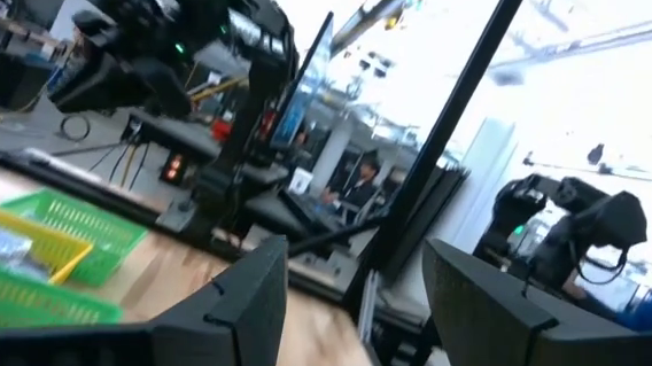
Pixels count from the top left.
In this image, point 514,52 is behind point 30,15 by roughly 0.49m.
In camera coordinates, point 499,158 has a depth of 3.69m.
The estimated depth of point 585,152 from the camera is 3.49m.
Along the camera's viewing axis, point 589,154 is 3.48m out.
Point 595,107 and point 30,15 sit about 4.90m from each other.
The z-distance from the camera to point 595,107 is 3.25m.
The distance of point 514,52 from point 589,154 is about 1.20m.
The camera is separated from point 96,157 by 3.14m.
